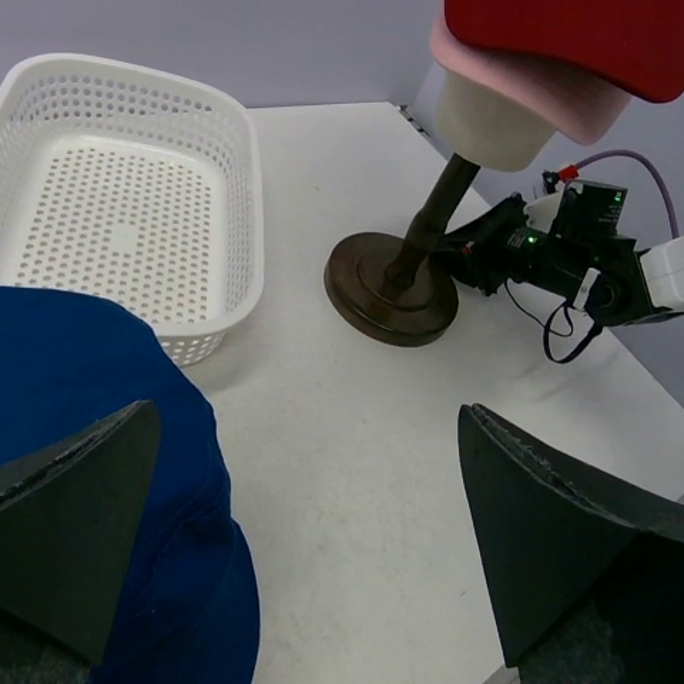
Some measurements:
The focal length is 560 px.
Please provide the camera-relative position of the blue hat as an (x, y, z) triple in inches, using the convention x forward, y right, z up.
(7.8, -4.3, -0.3)
